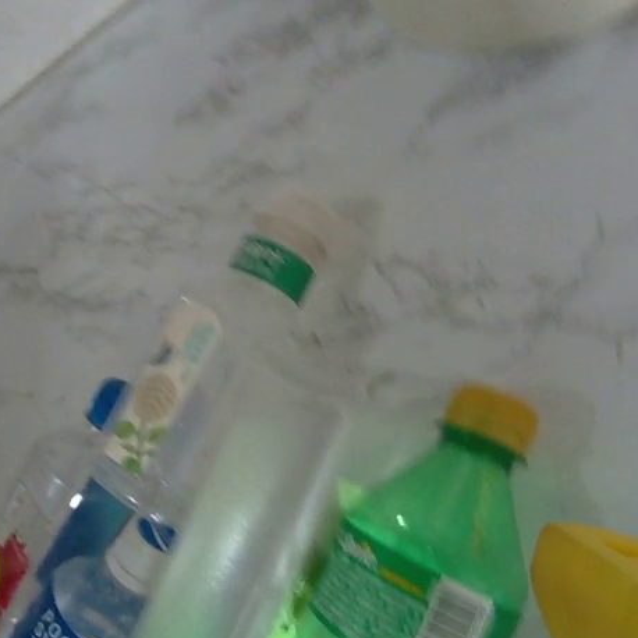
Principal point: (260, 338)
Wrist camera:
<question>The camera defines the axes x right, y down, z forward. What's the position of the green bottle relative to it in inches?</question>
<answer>(1.8, 2.8, 6.2)</answer>
